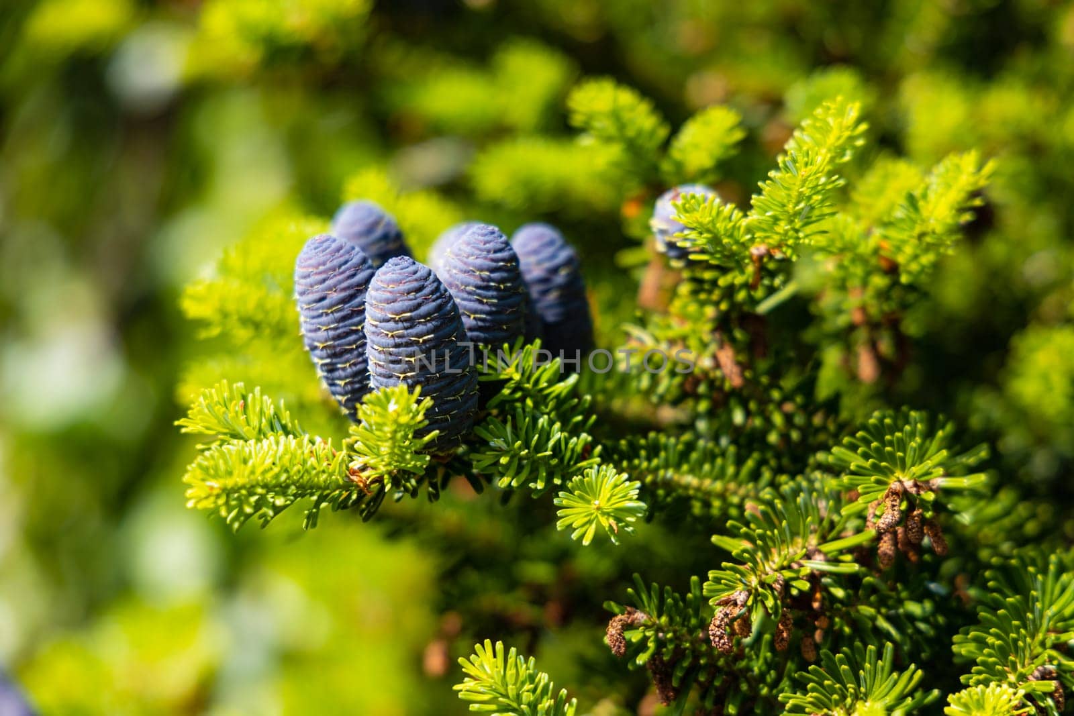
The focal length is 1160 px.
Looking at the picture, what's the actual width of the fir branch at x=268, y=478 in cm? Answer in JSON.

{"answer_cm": 2.3}

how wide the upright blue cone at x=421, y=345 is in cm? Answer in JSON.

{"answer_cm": 2.9}

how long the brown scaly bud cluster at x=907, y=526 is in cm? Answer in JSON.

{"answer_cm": 2.2}

